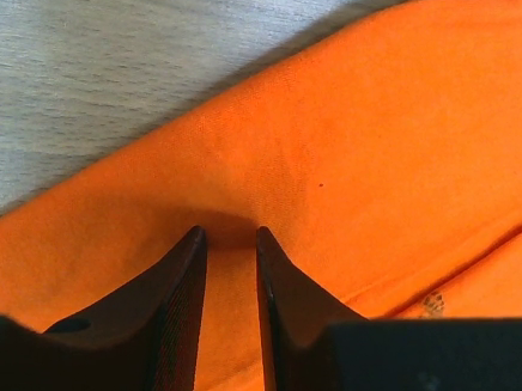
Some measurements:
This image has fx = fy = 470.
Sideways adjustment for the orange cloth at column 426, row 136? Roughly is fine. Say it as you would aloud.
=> seven centimetres right
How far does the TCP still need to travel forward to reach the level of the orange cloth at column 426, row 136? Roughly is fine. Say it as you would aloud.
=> three centimetres
